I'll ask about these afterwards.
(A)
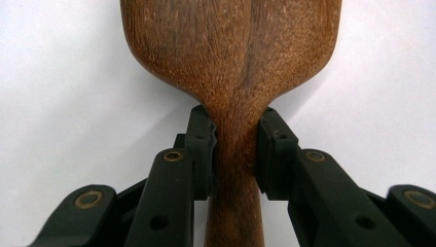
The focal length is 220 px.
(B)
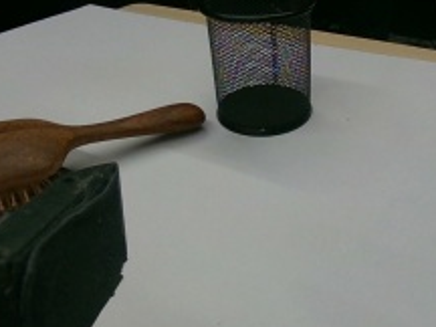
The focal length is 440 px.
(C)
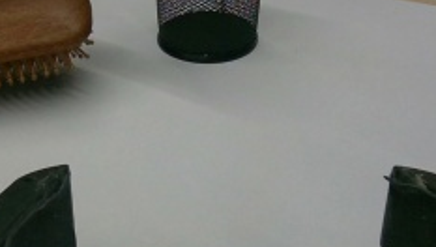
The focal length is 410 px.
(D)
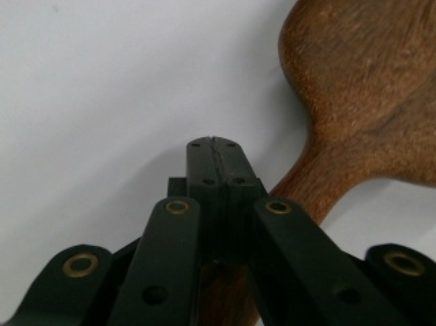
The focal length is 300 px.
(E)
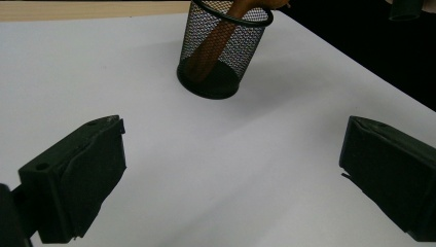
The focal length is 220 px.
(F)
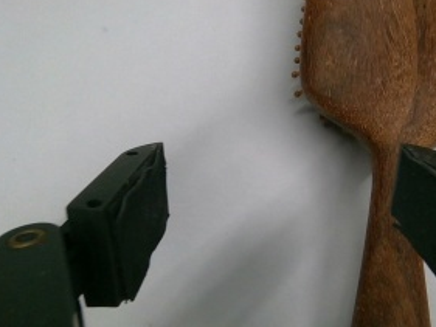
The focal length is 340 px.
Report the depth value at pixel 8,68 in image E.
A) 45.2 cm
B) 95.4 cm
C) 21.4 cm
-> C
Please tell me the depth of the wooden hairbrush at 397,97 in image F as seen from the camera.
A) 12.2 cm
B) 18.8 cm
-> A
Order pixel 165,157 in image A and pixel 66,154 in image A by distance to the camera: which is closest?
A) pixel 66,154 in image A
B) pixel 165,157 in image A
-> B
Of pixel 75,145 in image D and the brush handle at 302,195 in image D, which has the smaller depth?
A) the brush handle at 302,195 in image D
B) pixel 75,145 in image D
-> A
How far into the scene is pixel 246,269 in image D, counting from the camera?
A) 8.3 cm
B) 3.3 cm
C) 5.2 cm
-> A
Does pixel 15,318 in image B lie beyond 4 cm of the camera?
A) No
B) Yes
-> B
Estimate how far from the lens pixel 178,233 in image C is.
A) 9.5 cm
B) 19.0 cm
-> B
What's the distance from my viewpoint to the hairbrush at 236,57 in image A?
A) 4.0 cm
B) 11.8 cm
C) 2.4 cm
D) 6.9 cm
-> D
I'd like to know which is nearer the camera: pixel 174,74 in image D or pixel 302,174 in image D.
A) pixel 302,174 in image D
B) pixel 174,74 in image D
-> A
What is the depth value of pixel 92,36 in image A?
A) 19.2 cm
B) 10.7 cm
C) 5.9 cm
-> B
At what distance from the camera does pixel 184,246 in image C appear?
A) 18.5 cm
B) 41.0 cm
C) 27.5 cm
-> A
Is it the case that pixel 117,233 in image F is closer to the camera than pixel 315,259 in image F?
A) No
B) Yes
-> B
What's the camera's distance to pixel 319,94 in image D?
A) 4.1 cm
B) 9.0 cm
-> B
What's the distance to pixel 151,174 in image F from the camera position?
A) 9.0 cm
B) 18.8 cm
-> A
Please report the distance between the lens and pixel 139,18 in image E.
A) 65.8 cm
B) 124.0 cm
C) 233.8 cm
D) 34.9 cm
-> D
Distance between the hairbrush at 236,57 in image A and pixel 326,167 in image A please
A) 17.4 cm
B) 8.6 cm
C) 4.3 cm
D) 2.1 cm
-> C
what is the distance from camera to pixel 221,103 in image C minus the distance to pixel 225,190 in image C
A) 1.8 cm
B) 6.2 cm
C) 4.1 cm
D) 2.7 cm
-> B
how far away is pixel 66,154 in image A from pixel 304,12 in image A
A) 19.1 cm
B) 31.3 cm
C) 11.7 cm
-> C
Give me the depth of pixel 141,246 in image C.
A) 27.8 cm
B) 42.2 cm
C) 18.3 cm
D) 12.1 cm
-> C
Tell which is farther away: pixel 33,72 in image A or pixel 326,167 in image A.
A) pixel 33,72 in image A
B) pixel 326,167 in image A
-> A
